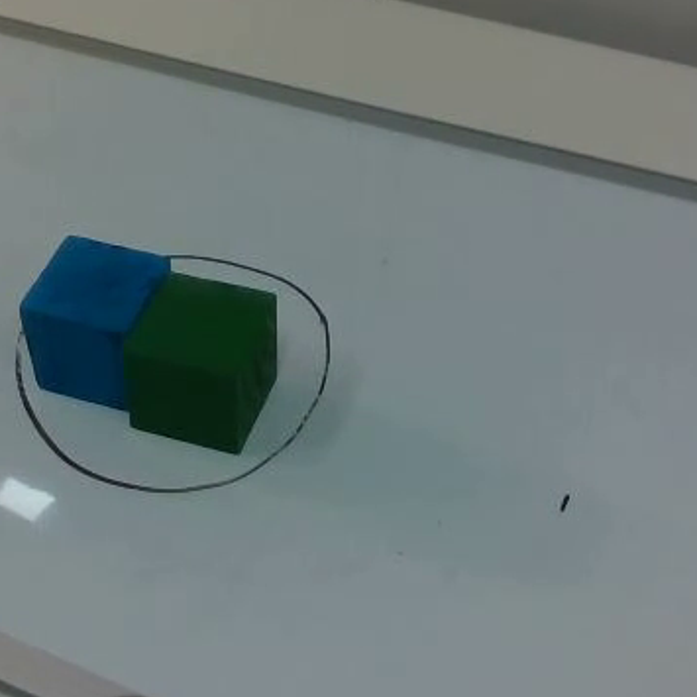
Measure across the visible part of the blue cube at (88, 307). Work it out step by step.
True size ≈ 6.7 cm
Edge pixels: (61, 393), (109, 243)
Size in pixels = √((109 − 61)² + (393 − 243)²) = 157 px
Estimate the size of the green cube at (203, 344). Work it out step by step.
True size ≈ 6.6 cm
Edge pixels: (182, 439), (218, 282)
Size in pixels = √((218 − 182)² + (439 − 282)²) = 161 px
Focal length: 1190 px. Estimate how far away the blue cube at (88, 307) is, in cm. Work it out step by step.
Depth = focal length × true size / size in pixels = 1190 × 6.7 / 157 = 50.8 cm
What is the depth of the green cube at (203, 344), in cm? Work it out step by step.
Depth = focal length × true size / size in pixels = 1190 × 6.6 / 161 = 48.8 cm
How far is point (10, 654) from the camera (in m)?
0.436
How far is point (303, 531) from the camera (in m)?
0.467
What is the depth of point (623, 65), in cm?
67.3
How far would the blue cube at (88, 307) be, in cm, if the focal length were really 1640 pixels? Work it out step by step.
Depth = focal length × true size / size in pixels = 1640 × 6.7 / 157 = 70.0 cm
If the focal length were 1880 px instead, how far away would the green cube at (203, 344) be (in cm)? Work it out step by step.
Depth = focal length × true size / size in pixels = 1880 × 6.6 / 161 = 77.1 cm
